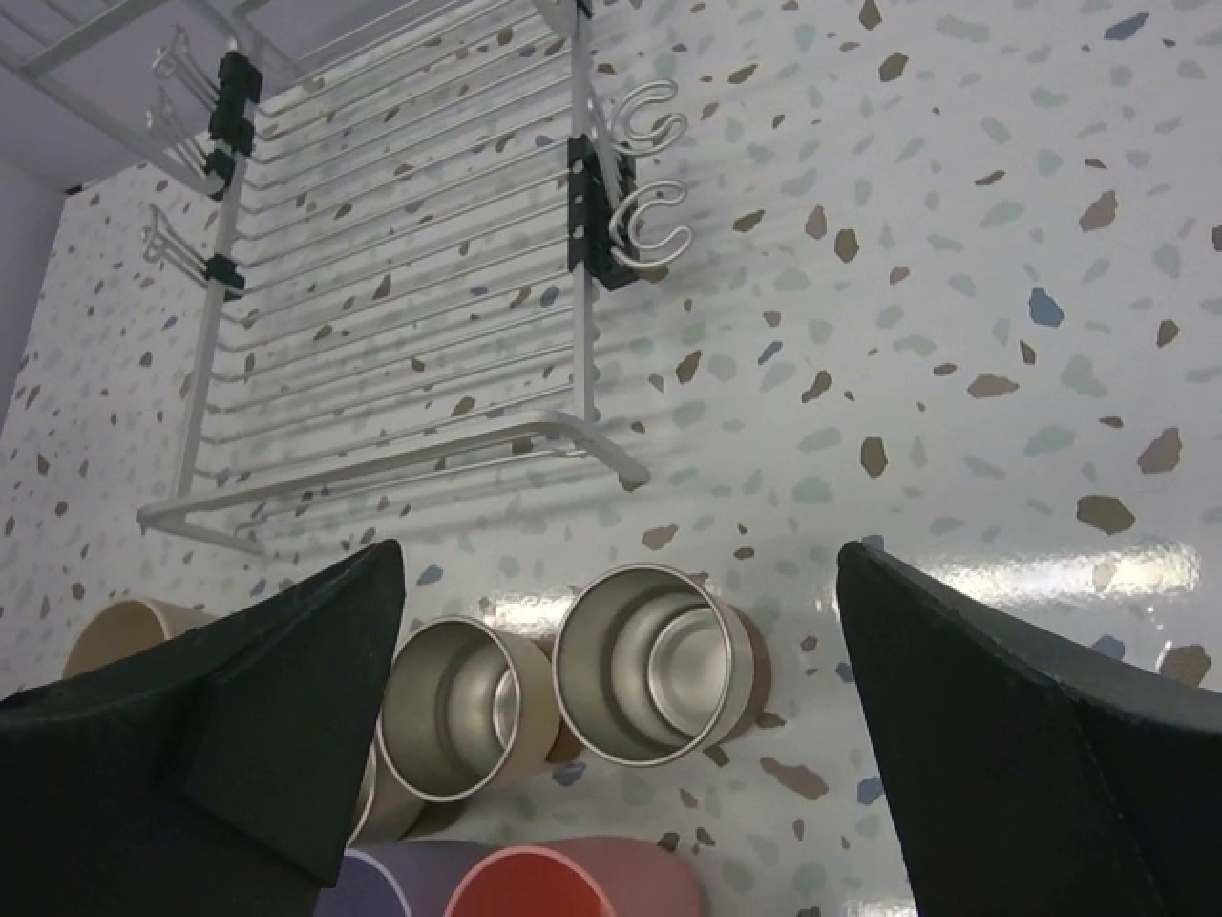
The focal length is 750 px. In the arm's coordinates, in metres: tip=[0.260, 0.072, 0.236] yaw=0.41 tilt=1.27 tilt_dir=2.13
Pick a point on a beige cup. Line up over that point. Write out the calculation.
Beige cup: at (128, 625)
Going straight down, the gripper lands at: (843, 666)
Error right in the picture ≈ -0.334 m
Error up in the picture ≈ 0.023 m
Picture right, in the arm's axes = (cos(yaw), sin(yaw)) = (cos(0.41), sin(0.41)) = (0.917, 0.399)
Picture up, in the arm's axes = (-sin(yaw), cos(yaw)) = (-0.399, 0.917)
Move = error right · picture right + error up · picture up = -0.334 · (0.917, 0.399) + 0.023 · (-0.399, 0.917) = (-0.315, -0.112) m
New position = tip + move = (0.260, 0.072) + (-0.315, -0.112) = (-0.055, -0.040) m
Length of the move = √((-0.315)² + (-0.112)²) = 0.334 m
Lined up before moving (within 0.02 m)? 0.334 ≥ 0.02, so no
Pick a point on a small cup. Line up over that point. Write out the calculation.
Small cup: at (468, 725)
Going straight down, the gripper lands at: (843, 666)
Error right in the picture ≈ -0.190 m
Error up in the picture ≈ -0.023 m
Picture right, in the arm's axes = (cos(yaw), sin(yaw)) = (cos(0.41), sin(0.41)) = (0.917, 0.399)
Picture up, in the arm's axes = (-sin(yaw), cos(yaw)) = (-0.399, 0.917)
Move = error right · picture right + error up · picture up = -0.190 · (0.917, 0.399) + (-0.023) · (-0.399, 0.917) = (-0.165, -0.097) m
New position = tip + move = (0.260, 0.072) + (-0.165, -0.097) = (0.095, -0.025) m
Length of the move = √((-0.165)² + (-0.097)²) = 0.191 m
Lined up before moving (within 0.02 m)? 0.191 ≥ 0.02, so no
